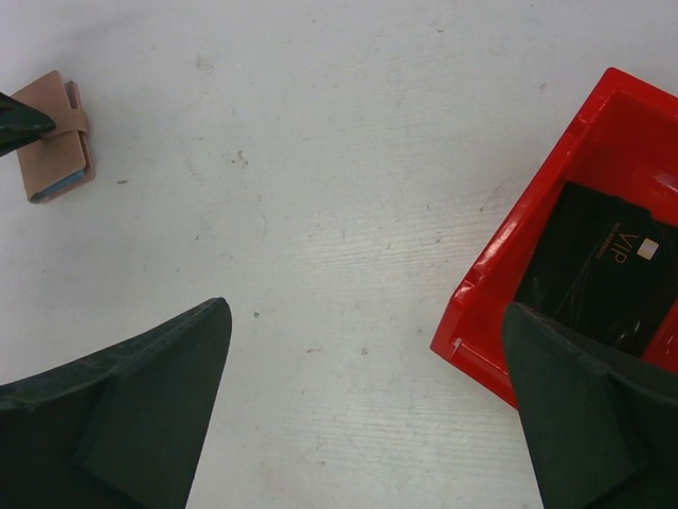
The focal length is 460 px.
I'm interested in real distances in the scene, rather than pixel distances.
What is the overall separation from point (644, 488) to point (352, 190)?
0.966ft

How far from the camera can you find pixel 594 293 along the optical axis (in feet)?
0.891

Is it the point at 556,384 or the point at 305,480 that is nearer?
the point at 556,384

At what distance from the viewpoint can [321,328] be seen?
0.350 metres

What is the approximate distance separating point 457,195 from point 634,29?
154mm

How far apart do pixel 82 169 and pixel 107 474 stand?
1.359 ft

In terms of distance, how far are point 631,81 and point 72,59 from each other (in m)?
0.490

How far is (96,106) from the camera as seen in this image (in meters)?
0.451

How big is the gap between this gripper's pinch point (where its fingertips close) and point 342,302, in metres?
0.196

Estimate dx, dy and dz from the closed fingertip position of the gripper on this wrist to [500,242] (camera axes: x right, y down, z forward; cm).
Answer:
(7.4, -2.4, 8.1)

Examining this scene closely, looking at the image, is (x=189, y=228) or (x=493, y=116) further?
(x=189, y=228)

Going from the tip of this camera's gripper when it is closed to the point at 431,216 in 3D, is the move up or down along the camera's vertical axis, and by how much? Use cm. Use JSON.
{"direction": "up", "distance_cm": 4.5}

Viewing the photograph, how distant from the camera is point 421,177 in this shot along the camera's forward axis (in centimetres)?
32.8

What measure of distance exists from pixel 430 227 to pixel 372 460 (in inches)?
6.76

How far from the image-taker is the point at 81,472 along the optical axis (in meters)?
0.075

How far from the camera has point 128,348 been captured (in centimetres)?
10.2

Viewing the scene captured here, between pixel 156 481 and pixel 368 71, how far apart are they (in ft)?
1.042

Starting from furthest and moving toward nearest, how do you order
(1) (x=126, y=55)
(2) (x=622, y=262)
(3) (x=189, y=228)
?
(1) (x=126, y=55), (3) (x=189, y=228), (2) (x=622, y=262)

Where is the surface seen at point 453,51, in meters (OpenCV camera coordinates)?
(0.083, -0.146, 0.324)

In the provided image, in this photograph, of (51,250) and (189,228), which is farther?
(51,250)

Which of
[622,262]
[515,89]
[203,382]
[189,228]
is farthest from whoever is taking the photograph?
[189,228]

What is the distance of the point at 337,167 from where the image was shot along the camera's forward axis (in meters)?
0.354

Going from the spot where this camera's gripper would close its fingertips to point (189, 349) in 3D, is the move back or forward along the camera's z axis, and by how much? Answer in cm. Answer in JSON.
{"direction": "back", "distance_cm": 3.3}

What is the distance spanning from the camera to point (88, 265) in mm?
443

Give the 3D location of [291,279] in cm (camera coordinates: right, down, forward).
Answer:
(-3.6, 1.9, 36.2)

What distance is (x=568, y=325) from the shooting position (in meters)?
0.276

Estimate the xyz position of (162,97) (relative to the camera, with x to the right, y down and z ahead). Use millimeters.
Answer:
(-157, -141, 422)
